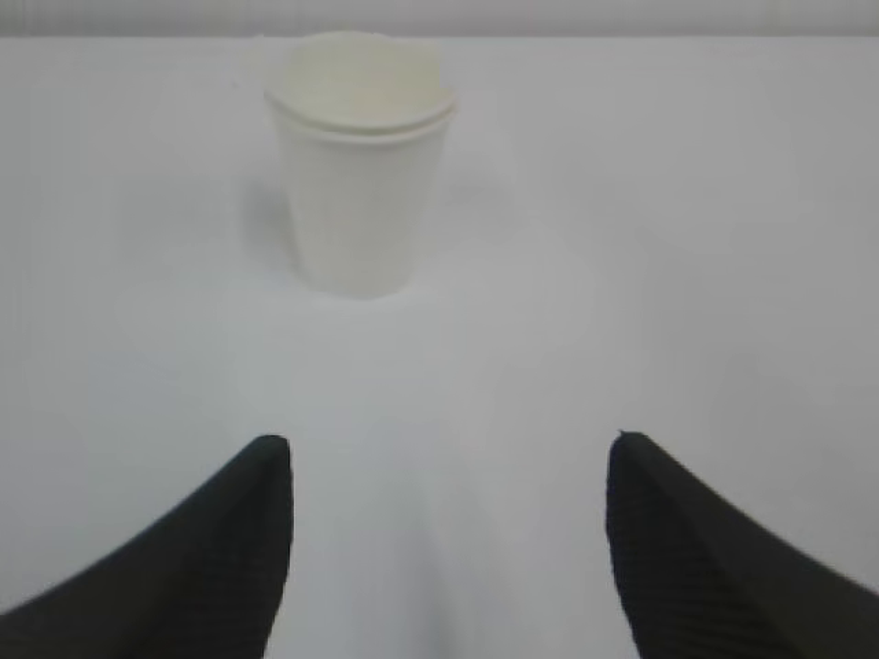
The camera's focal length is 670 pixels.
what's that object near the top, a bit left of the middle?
it's a plain white cup.
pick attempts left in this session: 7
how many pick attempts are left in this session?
7 attempts
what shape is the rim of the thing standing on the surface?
round
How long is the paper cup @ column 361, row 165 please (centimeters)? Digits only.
10.6
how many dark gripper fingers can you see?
two
